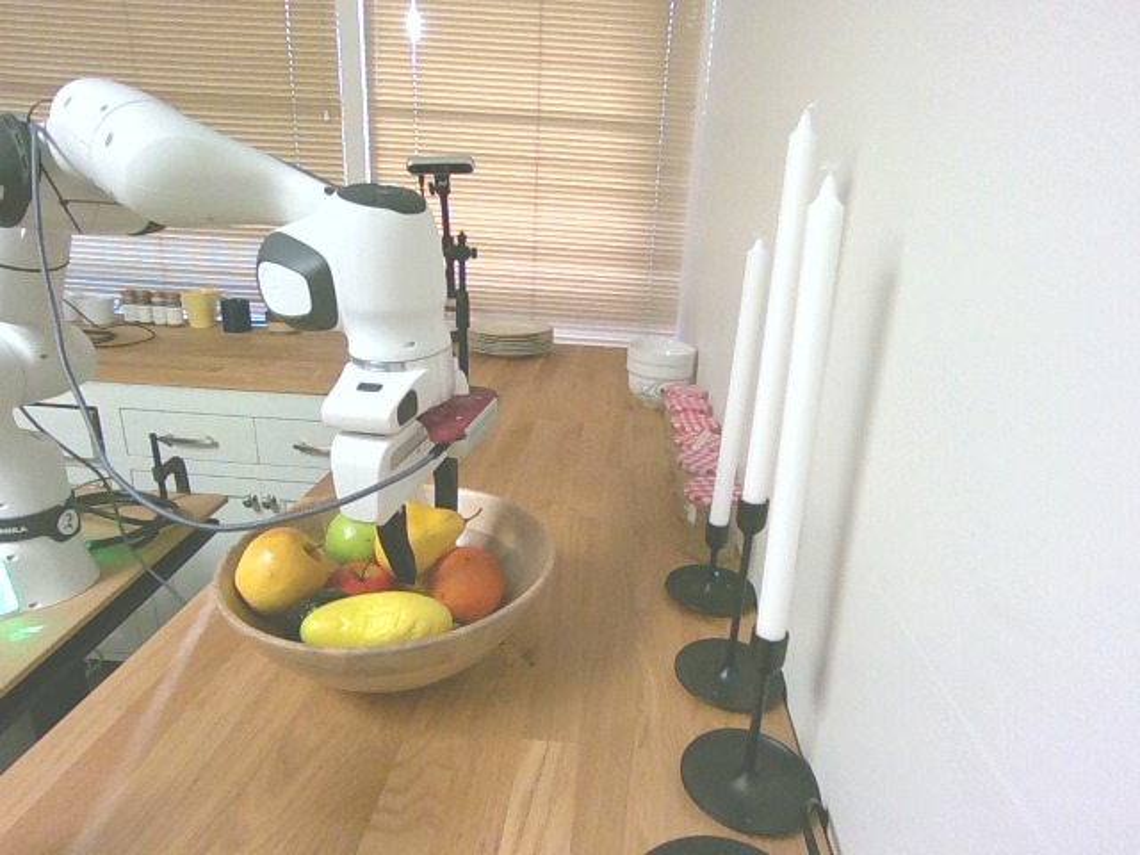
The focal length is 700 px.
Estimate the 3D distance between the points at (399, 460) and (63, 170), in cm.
47.9
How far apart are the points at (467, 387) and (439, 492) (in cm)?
11.2
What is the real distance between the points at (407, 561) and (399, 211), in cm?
30.9
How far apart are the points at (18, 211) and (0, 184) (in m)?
0.03
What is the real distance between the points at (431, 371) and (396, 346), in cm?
3.7
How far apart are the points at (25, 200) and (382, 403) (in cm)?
48.2
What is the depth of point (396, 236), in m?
0.53
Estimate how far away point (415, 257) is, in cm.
54.4
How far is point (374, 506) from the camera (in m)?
0.56
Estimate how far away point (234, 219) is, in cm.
71.6
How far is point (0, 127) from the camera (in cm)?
67.9
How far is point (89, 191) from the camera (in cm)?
74.6
